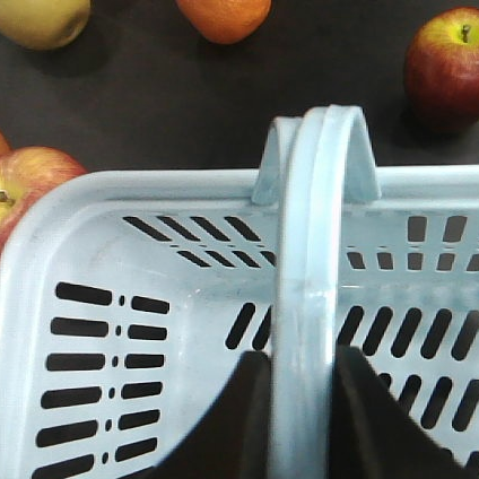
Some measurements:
the orange at <225, 22> vertical misalignment, end effector frame ... up 7.3 cm
forward end effector travel left to the orange at <225, 22> ... 36.9 cm
the orange at <225, 22> left or right of hand ... left
